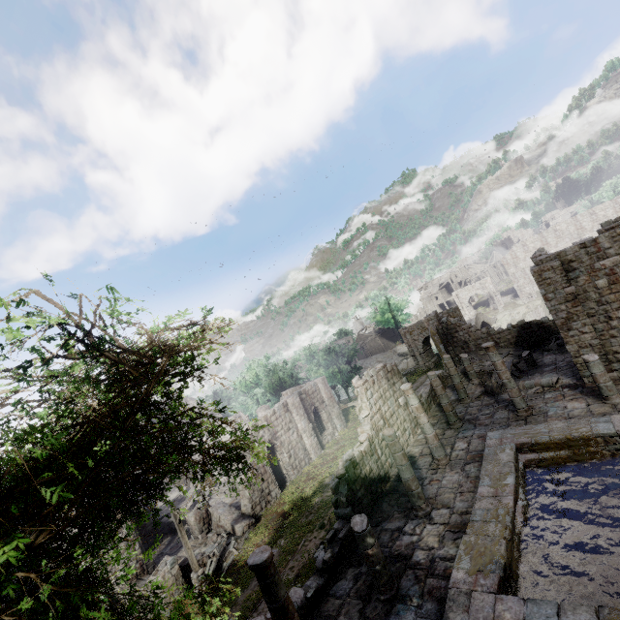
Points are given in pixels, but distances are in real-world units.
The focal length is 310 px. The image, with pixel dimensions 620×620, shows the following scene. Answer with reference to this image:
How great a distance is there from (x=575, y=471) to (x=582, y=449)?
4.21 feet

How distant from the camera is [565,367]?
18922 mm

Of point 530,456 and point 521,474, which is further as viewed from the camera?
point 530,456

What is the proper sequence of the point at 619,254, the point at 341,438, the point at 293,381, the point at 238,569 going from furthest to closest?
the point at 293,381, the point at 341,438, the point at 238,569, the point at 619,254

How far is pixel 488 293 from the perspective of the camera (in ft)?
203

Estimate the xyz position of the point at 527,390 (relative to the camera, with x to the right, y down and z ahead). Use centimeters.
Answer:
(1283, 477, 1828)

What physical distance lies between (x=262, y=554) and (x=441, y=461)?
10702mm

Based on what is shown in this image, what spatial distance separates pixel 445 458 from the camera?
1478 cm

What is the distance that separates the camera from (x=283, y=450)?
1027 inches

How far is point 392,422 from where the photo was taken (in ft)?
58.1

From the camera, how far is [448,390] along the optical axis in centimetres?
2431

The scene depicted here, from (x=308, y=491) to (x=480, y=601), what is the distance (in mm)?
16583

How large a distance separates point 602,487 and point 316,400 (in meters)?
23.4

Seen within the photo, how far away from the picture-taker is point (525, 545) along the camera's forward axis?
30.5ft

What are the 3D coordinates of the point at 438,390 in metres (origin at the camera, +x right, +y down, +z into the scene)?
(7.37, 4.64, 17.80)

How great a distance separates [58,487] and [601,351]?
69.0ft

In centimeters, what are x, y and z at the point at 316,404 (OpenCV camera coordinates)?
(63, 949, 3116)

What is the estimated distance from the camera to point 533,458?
12805 millimetres

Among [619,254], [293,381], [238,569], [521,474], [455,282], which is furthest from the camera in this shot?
[455,282]

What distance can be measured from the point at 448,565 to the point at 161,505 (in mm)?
29857

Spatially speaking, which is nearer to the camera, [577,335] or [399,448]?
[399,448]

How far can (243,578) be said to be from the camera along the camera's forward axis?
54.1 ft

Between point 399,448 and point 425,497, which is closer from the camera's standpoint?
point 399,448
